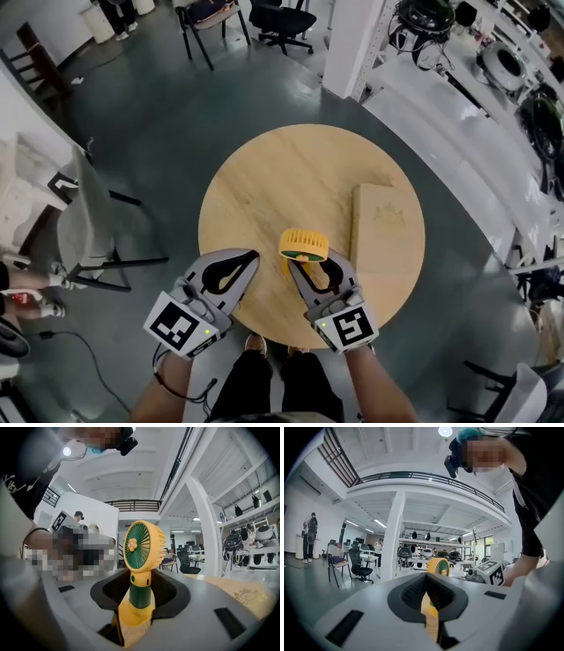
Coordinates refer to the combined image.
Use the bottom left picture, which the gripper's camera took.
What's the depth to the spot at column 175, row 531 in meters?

Roughly 4.97 m from the viewpoint.

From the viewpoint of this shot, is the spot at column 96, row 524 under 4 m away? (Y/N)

Y

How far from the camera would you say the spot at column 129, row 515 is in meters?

3.35 m.

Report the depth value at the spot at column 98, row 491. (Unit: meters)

The depth is 4.86 m.

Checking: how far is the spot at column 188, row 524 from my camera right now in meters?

Approximately 4.29 m.

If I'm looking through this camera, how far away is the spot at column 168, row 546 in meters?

4.16 m or so.

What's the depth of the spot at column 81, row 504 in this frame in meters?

1.87 m.

